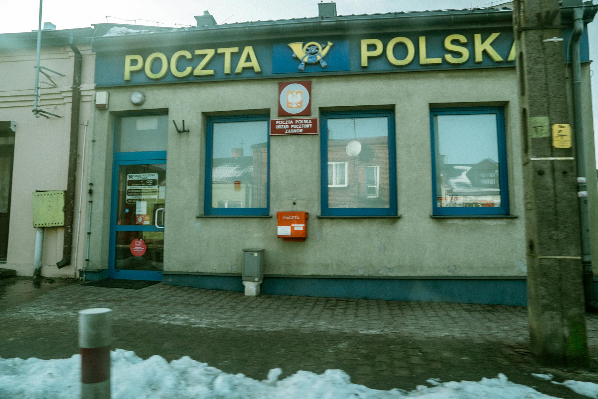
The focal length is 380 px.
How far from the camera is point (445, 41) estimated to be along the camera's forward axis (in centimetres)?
679

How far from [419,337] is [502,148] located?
162 inches

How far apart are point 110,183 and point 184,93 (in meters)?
2.44

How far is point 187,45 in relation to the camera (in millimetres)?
7395

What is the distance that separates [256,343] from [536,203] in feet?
10.7

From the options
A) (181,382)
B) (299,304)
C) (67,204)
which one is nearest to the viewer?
(181,382)

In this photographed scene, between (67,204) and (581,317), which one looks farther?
(67,204)

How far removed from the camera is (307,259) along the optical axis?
6.78m

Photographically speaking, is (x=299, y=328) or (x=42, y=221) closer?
(x=299, y=328)

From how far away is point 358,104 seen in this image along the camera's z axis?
692 centimetres

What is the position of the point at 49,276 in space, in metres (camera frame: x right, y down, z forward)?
(-5.09, 1.56, 7.70)

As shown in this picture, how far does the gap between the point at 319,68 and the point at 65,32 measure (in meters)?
5.39

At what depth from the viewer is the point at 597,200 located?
6.37m

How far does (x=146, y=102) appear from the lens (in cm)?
759

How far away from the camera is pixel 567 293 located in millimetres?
3475

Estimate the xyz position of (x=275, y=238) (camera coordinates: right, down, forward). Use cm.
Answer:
(-43, 71, 691)

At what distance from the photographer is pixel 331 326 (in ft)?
16.3

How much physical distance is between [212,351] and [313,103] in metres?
4.69

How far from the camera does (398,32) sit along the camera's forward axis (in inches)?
271

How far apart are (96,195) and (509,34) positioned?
8366 millimetres

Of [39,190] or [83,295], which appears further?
[39,190]

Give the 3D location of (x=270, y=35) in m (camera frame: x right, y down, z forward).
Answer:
(-0.54, -3.09, 7.12)

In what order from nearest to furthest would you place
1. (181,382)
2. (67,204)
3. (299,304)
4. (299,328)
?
1. (181,382)
2. (299,328)
3. (299,304)
4. (67,204)
